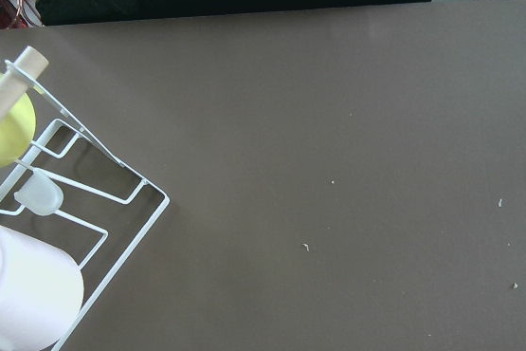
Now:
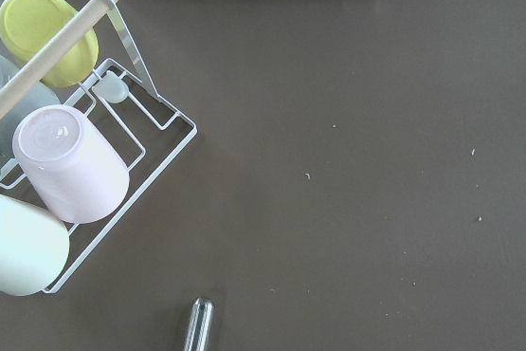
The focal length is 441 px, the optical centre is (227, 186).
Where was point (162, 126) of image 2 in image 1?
[126, 200]
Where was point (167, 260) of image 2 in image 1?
out of view
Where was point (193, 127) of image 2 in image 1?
[164, 197]
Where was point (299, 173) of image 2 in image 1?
[295, 243]
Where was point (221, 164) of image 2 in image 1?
[201, 239]
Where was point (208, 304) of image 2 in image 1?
out of view
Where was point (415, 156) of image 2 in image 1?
[432, 212]
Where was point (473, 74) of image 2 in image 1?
[492, 106]
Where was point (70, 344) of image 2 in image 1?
out of view
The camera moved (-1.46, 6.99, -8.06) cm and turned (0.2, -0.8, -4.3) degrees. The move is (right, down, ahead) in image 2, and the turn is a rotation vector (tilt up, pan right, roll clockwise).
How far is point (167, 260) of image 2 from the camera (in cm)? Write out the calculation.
In image 1: out of view, so can't triangulate
Depth ≈ 44.7 cm
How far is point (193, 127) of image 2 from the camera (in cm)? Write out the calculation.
In image 1: (164, 197)
Lens distortion: small
Corrected for the turn = (164, 197) rotated by (-0.2, 0.8, 4.3) degrees = (170, 194)
Disparity in y = 194 - 127 = 67 px
Pixels from centre = 194 - 186 = 8 px
Depth = (focal length · move down - pixels from centre · move ahead) / disparity = (441 · 6.99 - 8 · (-8.06)) / 67 = (3082.59 - (-64.48)) / 67 = 3147.07 / 67 = 47.0 cm
